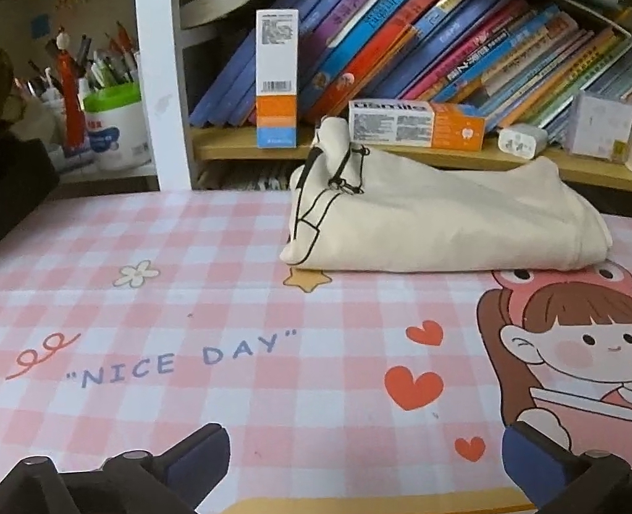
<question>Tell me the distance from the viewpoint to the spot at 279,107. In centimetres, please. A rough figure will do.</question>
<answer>roughly 44cm</answer>
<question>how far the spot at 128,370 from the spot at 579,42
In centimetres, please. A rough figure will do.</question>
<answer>roughly 55cm</answer>
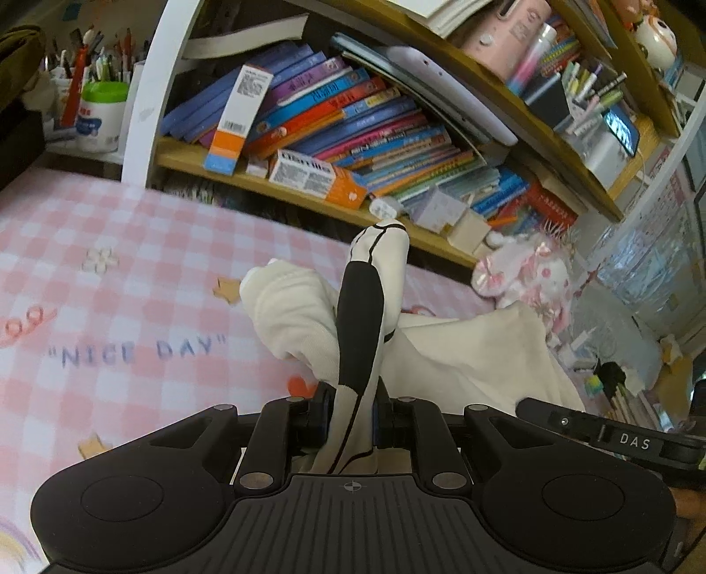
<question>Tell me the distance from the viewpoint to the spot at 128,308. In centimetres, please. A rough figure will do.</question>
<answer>roughly 23cm</answer>
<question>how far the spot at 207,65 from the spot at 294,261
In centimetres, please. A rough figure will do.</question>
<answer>roughly 33cm</answer>
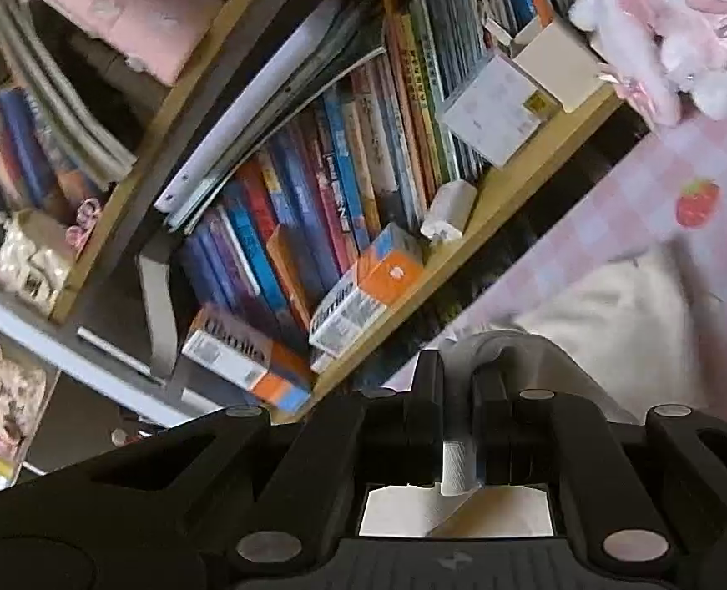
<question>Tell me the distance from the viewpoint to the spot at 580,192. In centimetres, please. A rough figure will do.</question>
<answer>roughly 53cm</answer>
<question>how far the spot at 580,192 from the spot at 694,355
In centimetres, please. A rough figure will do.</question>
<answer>roughly 25cm</answer>
